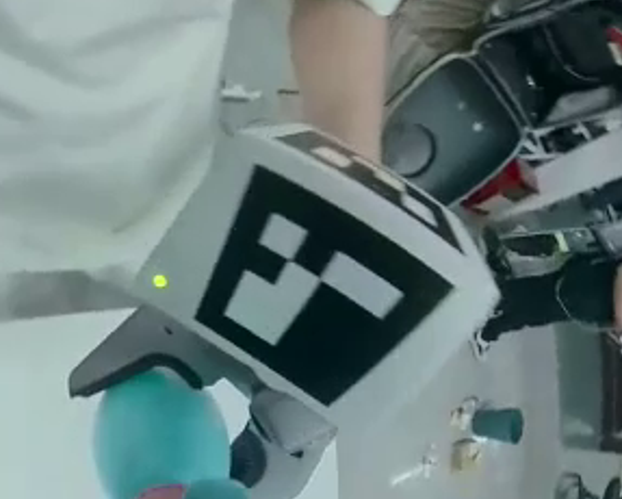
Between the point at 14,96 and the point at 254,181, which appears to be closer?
the point at 254,181

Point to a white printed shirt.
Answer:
(35,53)

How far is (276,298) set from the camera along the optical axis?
8.8 cm

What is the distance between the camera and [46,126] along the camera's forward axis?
179mm

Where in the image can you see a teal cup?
(499, 428)

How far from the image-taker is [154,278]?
0.095m

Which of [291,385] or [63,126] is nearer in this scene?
[291,385]

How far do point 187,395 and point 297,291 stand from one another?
0.313ft

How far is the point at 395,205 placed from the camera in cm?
8.2

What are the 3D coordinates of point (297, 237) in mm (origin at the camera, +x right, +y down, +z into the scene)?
(-3, -3, 82)

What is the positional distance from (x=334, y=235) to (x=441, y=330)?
3.3 cm

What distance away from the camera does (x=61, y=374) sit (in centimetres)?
36.5

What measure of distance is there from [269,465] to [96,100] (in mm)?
250

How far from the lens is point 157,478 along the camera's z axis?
3.80 inches

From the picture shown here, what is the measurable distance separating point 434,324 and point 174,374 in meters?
0.124

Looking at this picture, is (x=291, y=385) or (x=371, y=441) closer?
(x=291, y=385)

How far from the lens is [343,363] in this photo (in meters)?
0.089

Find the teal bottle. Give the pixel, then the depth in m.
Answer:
(154, 441), 0.111 m

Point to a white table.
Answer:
[31,395]

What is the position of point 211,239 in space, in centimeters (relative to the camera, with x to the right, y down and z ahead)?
(-2.6, -0.3, 8.7)

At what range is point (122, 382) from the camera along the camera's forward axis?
0.460 ft
